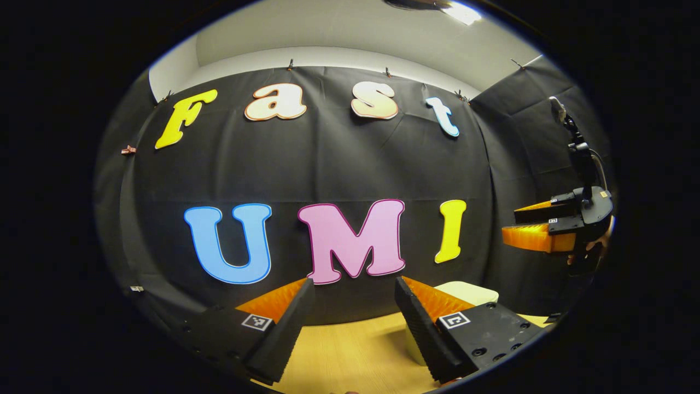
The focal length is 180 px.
### Which is closer to where the photo was taken from, the spot at pixel (x=220, y=189) or the spot at pixel (x=402, y=301)? Return JSON.
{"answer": "spot at pixel (x=402, y=301)"}

### Which is at less depth: the spot at pixel (x=488, y=189) or the spot at pixel (x=205, y=160)? Return JSON.
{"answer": "spot at pixel (x=205, y=160)"}

### How far off is the spot at pixel (x=484, y=250) from whoever took this picture? Give it in meters. Return JSON.
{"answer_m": 0.691}

### What distance is the spot at pixel (x=474, y=192) from the camera at? Give it in meters. Return JSON.
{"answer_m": 0.681}

### how far away is the spot at pixel (x=301, y=158) from the camera in this shot
Give it in meters. Return JSON.
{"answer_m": 0.514}

